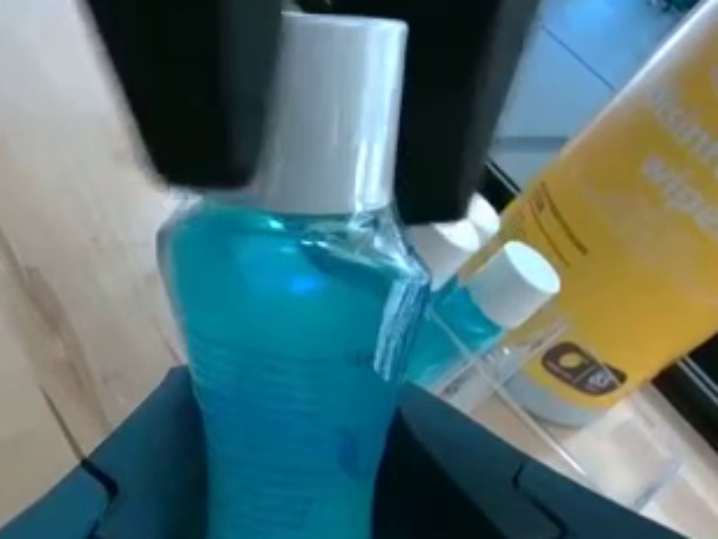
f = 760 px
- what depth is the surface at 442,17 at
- Approx. 9.8cm.
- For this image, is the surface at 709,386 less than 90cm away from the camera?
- Yes.
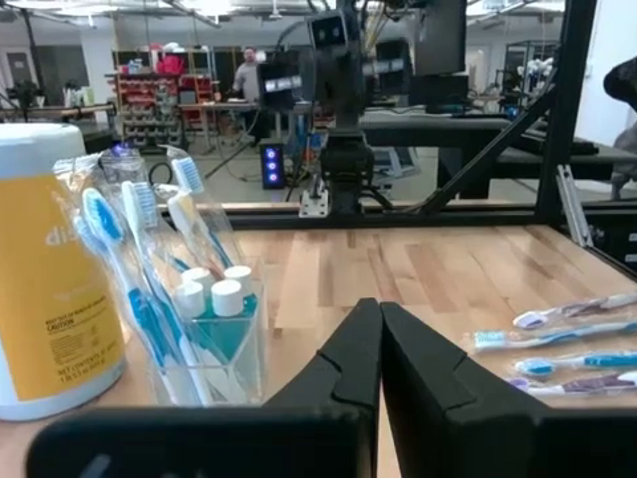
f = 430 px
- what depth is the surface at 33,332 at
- Approx. 32.0cm.
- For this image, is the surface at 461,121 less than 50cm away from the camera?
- No.
